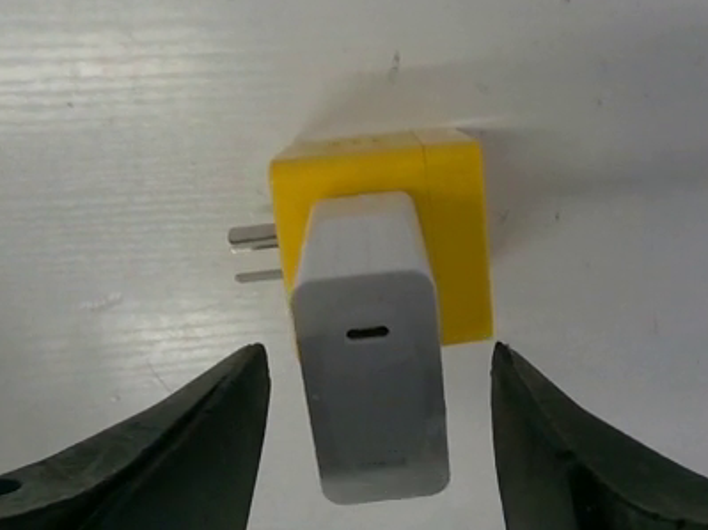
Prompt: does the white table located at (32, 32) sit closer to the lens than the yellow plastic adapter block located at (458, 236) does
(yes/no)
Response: No.

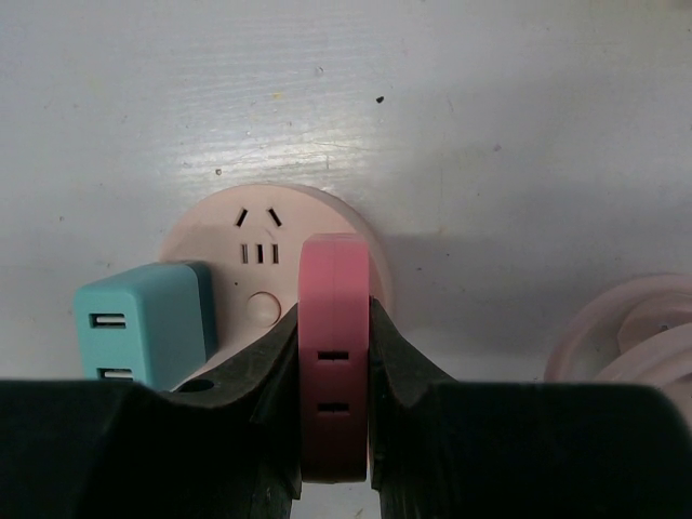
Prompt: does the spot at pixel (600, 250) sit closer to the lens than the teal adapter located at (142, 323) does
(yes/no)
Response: No.

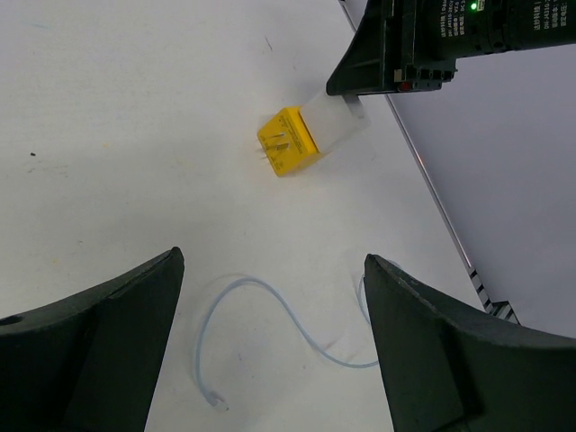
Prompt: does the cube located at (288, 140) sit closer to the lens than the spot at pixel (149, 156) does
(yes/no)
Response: No.

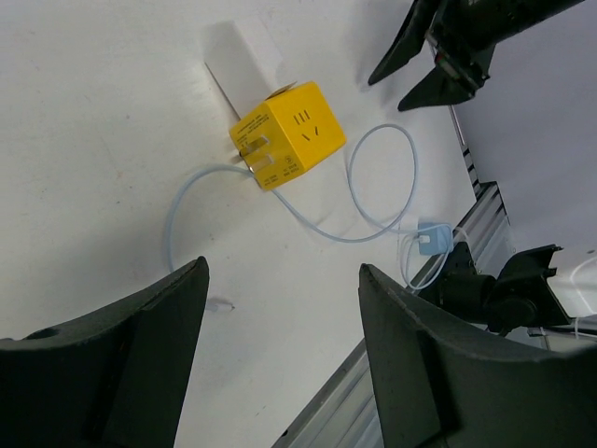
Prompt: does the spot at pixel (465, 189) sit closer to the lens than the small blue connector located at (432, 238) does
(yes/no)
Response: No.

